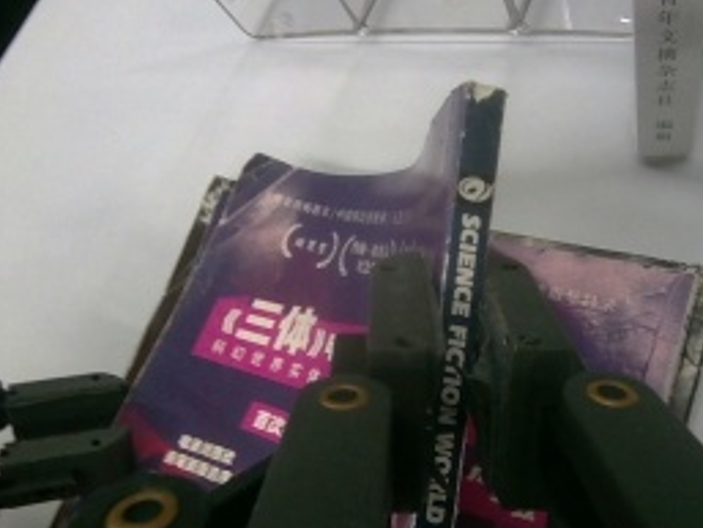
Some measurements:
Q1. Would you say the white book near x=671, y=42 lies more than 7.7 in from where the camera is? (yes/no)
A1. No.

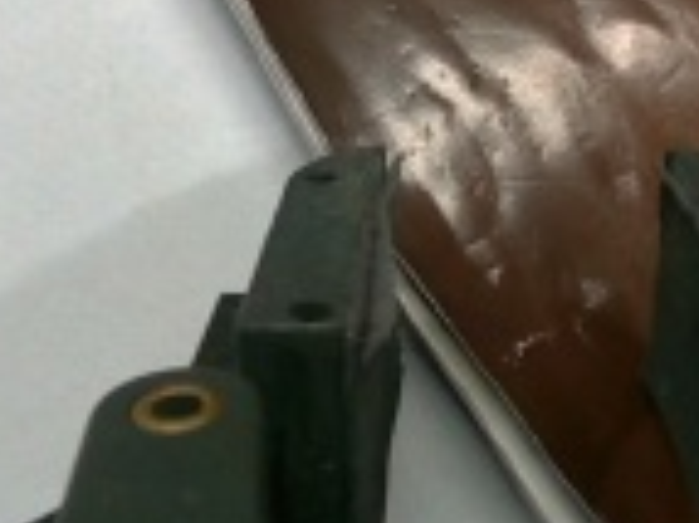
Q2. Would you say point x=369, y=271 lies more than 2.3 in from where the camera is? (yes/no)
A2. Yes.

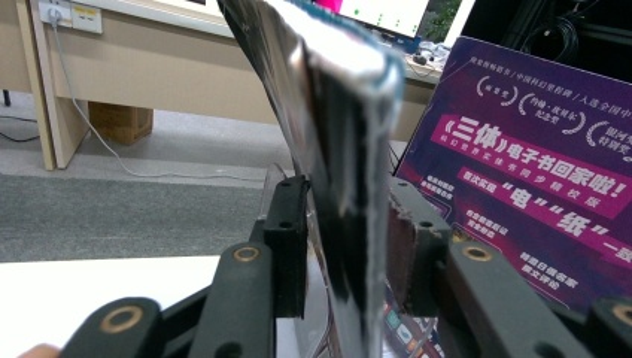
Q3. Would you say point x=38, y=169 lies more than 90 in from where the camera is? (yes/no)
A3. No.

